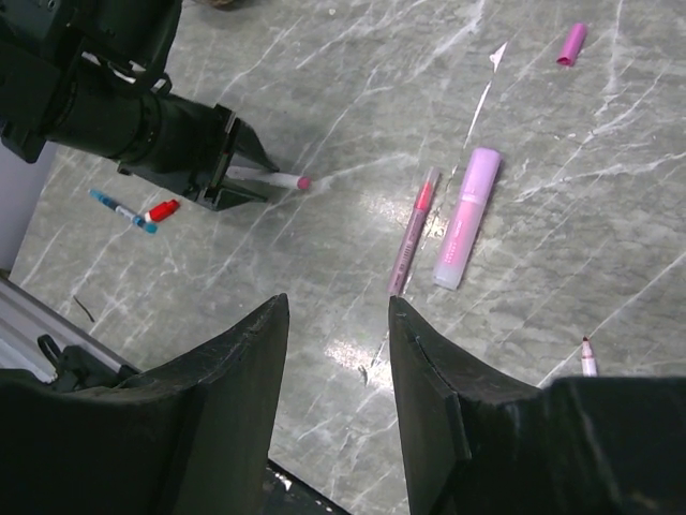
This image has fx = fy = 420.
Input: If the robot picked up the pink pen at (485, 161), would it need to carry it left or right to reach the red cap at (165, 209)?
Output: left
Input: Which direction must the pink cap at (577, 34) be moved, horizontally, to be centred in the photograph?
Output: left
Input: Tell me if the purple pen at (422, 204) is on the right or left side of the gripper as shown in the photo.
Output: right
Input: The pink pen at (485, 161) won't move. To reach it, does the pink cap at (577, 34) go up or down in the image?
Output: down
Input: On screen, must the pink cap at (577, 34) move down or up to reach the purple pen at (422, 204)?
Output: down
